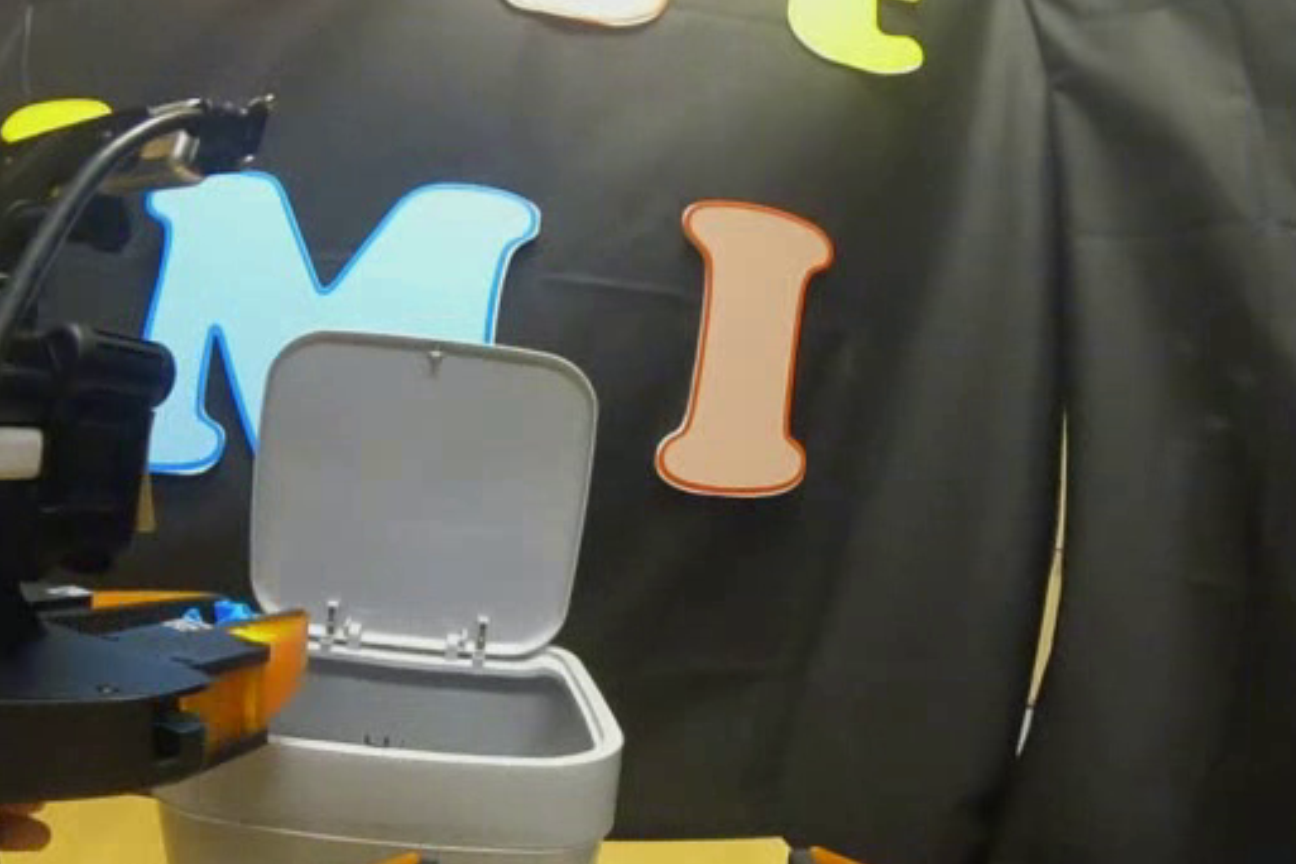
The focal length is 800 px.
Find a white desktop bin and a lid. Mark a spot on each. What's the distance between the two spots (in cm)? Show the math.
White desktop bin: at (408, 584), depth ≈ 47.2 cm
Lid: at (418, 433), depth ≈ 45.0 cm
Difference in the image plane ≈ 10.2 cm
Depth difference = 47.2 − 45.0 = 2.2 cm
Straight-line distance = √(difference in the image plane² + depth difference²) = √(10.2² + 2.2²) = 10.4 cm
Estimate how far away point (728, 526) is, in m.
0.748
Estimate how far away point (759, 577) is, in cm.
77.2
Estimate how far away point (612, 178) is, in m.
0.667
